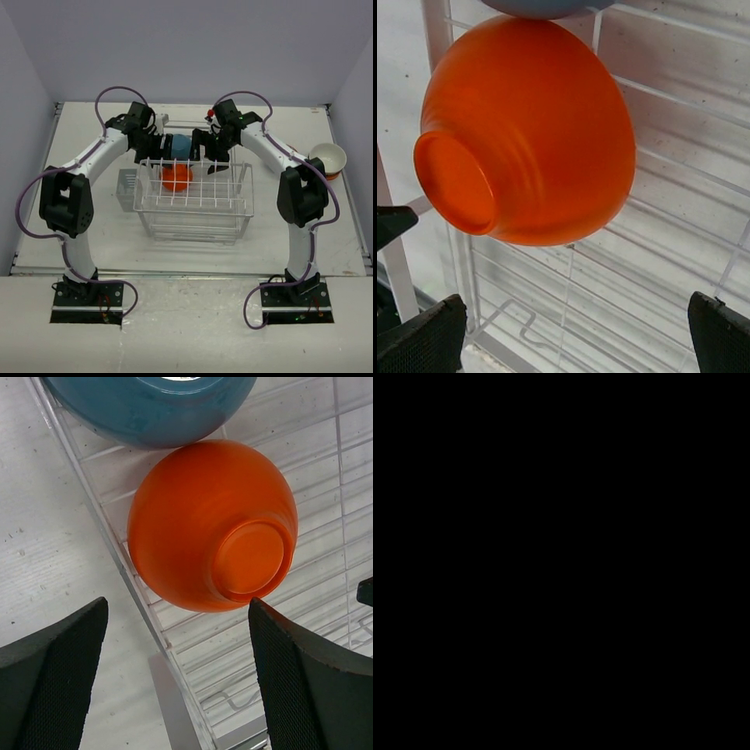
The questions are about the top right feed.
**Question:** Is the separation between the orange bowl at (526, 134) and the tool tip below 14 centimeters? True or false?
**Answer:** True

